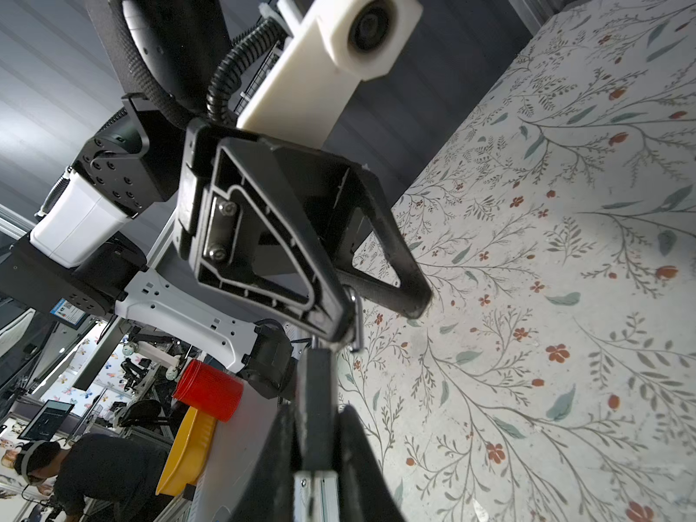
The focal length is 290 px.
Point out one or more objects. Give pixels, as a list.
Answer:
- thin metal ring (358, 319)

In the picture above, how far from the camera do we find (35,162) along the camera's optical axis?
1.816ft

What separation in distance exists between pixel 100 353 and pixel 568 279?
109.6 cm

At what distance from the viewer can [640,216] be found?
0.283 metres

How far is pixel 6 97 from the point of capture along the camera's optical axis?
50.4cm

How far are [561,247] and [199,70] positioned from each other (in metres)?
0.353

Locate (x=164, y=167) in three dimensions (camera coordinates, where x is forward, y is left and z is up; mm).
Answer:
(205, 138, 66)

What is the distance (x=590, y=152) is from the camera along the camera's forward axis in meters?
0.358

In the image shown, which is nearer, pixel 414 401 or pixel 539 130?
pixel 414 401

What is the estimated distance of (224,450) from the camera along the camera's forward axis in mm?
681

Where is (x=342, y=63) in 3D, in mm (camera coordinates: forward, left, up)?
(123, 3, 78)

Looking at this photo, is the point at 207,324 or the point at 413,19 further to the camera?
the point at 207,324

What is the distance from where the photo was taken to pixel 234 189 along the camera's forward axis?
110 millimetres

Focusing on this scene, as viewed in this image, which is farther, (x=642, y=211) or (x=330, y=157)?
(x=642, y=211)

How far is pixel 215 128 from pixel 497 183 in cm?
42.9

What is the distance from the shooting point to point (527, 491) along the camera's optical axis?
0.783 feet

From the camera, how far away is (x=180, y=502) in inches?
27.06

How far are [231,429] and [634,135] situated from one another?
86.9 cm
